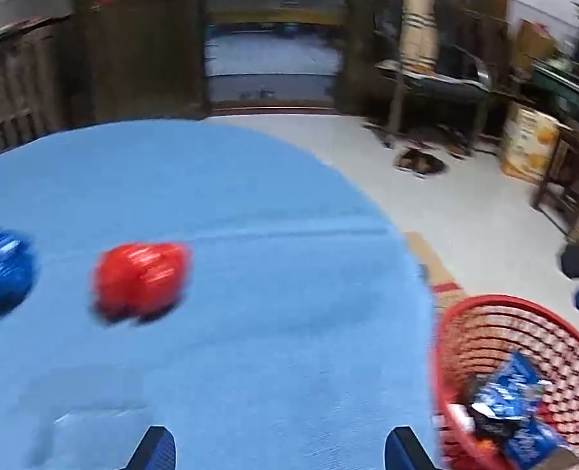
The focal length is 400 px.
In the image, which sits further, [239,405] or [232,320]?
[232,320]

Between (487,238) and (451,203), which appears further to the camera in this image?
(451,203)

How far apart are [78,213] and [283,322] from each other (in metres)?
0.296

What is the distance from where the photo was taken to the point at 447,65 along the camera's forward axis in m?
2.418

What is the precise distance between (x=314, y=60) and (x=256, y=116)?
61.7 centimetres

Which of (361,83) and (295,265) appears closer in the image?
(295,265)

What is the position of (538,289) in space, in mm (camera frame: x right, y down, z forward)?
(973, 155, 1332)

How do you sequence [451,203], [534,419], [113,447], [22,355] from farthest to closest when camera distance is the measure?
[451,203]
[534,419]
[22,355]
[113,447]

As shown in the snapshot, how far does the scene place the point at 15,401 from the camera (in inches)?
8.78

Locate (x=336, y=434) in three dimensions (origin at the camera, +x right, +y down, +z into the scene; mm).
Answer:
(30, 122, 223)

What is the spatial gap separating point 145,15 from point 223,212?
1.890 m

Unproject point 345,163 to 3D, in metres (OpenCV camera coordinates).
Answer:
(0.288, -0.380, 2.049)

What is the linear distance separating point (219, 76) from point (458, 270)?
2.146 metres

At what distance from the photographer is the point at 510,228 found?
167.5cm

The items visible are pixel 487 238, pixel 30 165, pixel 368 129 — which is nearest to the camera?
pixel 30 165

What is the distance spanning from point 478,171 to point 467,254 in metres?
0.939

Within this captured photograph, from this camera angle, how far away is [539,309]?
0.393 meters

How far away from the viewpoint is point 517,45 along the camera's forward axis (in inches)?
89.50

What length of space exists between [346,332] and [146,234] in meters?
0.230

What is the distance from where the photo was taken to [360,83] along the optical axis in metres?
2.611

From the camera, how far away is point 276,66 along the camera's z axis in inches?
106.87

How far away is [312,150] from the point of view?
2.161 metres

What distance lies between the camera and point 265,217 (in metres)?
0.423
